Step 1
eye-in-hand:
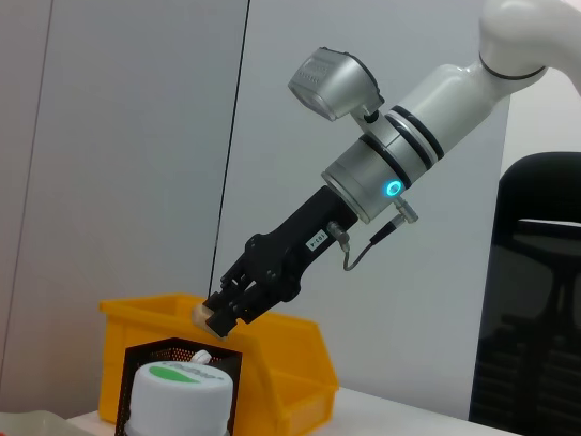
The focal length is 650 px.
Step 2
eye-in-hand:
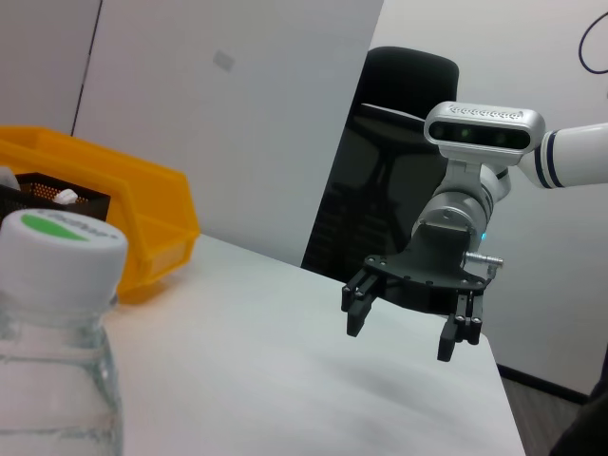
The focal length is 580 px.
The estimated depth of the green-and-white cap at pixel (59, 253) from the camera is 0.146 m.
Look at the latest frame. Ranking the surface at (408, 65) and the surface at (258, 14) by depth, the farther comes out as the surface at (408, 65).
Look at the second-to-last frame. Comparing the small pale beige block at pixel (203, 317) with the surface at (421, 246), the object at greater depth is the surface at (421, 246).
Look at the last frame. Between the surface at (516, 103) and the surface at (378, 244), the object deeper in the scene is the surface at (516, 103).
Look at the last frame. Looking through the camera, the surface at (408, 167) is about 1.745 m away.
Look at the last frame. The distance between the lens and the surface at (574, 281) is 2.631 m.
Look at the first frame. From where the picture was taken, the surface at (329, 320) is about 0.939 m away.
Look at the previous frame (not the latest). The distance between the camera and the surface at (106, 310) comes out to 0.640 m.
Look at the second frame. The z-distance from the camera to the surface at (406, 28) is 2.383 m.
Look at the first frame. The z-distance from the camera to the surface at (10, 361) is 0.642 m.
